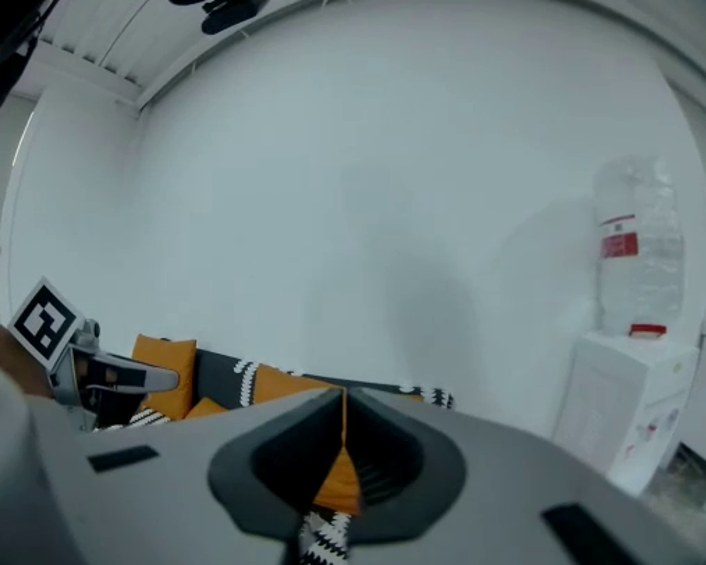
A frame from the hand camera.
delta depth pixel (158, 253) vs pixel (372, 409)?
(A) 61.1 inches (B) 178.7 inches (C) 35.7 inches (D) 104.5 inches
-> (C) 35.7 inches
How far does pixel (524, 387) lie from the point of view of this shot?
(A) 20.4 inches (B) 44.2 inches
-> (A) 20.4 inches
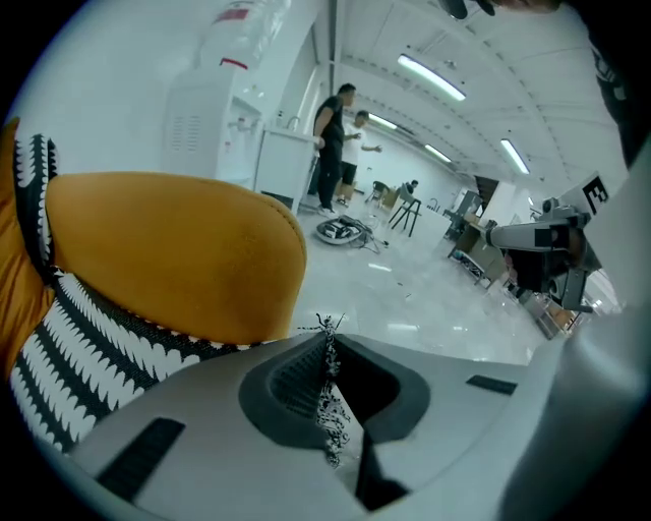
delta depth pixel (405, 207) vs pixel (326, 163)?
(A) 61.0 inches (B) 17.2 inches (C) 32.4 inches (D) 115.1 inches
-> (C) 32.4 inches
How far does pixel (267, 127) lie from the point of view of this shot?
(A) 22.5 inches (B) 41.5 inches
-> (B) 41.5 inches
